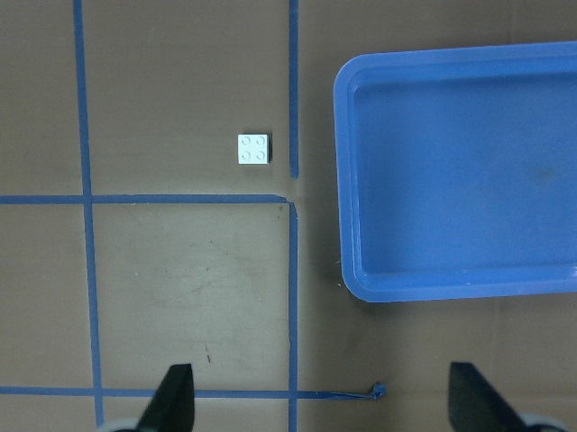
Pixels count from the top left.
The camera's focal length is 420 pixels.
Query: how far should the hand go to the side and up or down to be in front of the small white four-stud plastic brick near (253,146)
Measure in cm.
Result: Left by 5.5 cm and up by 10.5 cm.
Query: Say whether the arm needs to shift left or right to align with the blue tray near (457,139).
Result: Right.
Query: how far do the fingers have to go forward to get to the small white four-stud plastic brick near (253,146)
Measure in cm.
Result: Roughly 32.2 cm.
Query: After a 40 cm push forward along its pointing axis, is the end effector still shy of the blue tray near (457,139)?
Result: No.
